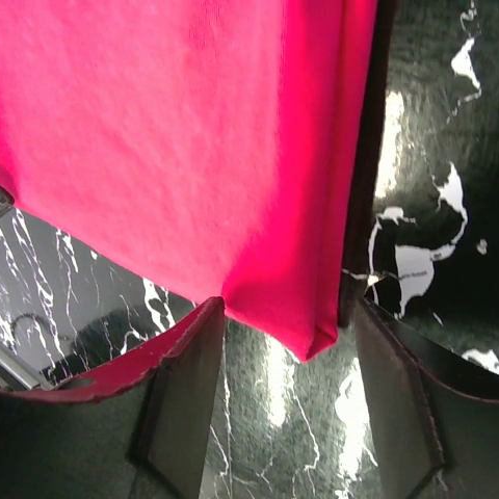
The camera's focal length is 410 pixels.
<question>What is the fingertip distance to the red cloth at 181,134 (cm)? No need to be exact.</question>
<answer>7</answer>
